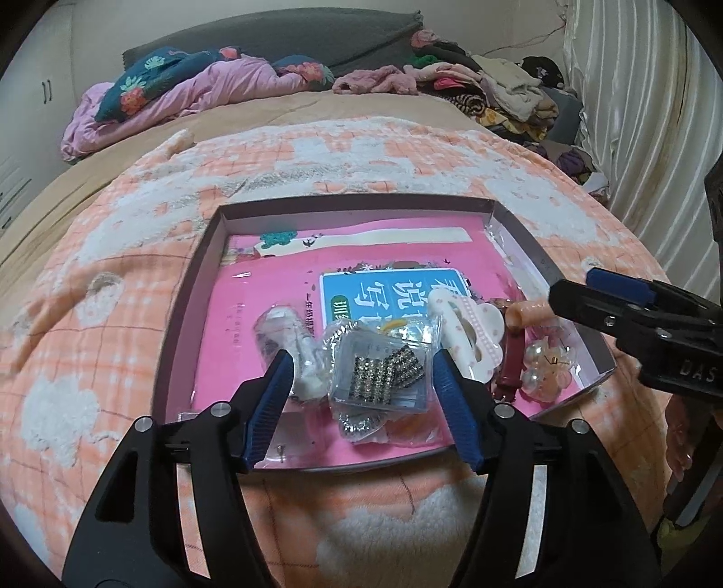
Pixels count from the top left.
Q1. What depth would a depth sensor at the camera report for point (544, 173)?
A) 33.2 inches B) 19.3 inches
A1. B

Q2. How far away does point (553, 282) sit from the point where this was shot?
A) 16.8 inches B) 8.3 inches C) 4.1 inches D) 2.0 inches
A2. B

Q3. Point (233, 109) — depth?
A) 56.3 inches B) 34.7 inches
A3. B

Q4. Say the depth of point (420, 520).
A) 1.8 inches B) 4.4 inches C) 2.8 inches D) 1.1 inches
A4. B

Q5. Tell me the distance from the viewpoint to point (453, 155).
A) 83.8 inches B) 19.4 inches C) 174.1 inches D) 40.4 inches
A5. B

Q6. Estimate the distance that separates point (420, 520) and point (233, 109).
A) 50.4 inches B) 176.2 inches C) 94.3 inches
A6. A

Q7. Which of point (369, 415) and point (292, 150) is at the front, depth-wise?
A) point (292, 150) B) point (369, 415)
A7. B

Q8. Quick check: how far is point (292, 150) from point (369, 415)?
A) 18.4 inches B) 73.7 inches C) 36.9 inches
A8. A

